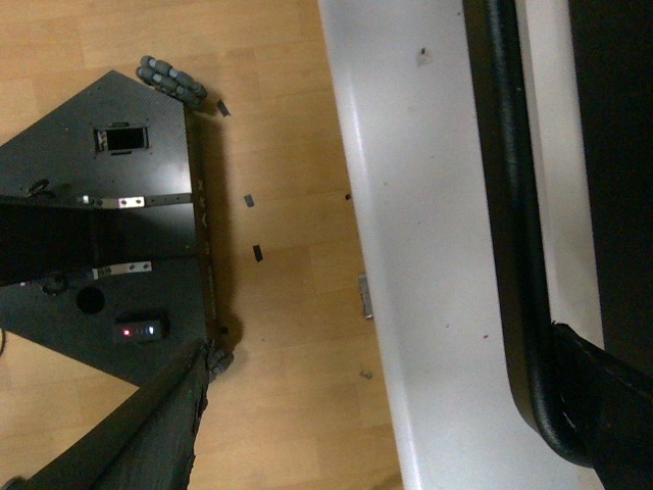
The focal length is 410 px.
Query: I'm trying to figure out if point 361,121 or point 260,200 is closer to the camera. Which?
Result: point 361,121
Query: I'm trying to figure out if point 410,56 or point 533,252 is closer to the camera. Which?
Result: point 533,252
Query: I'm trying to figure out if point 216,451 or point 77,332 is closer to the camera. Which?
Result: point 77,332
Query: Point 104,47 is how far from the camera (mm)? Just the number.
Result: 999
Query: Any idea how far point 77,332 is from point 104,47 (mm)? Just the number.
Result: 694
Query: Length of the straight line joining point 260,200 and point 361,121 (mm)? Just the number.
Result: 815
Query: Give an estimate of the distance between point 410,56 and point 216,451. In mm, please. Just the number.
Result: 1106
